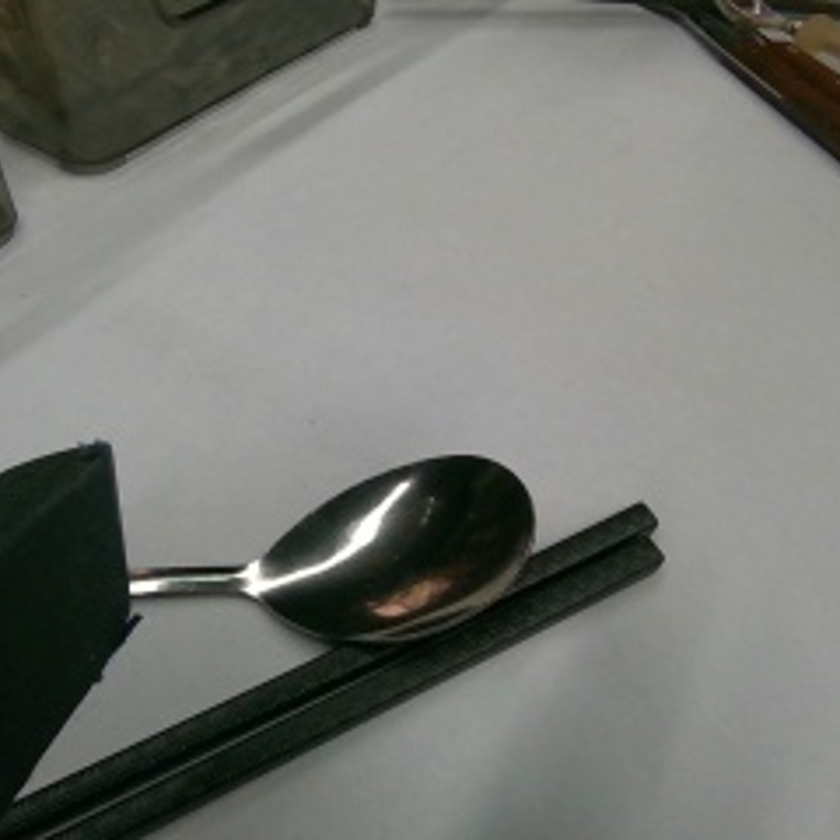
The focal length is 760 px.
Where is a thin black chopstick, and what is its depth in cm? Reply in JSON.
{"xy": [239, 740], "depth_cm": 12.4}
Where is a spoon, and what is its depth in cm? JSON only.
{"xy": [404, 554], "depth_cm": 13.7}
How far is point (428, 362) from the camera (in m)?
0.185
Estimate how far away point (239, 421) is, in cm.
16.7
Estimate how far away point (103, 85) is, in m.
0.202
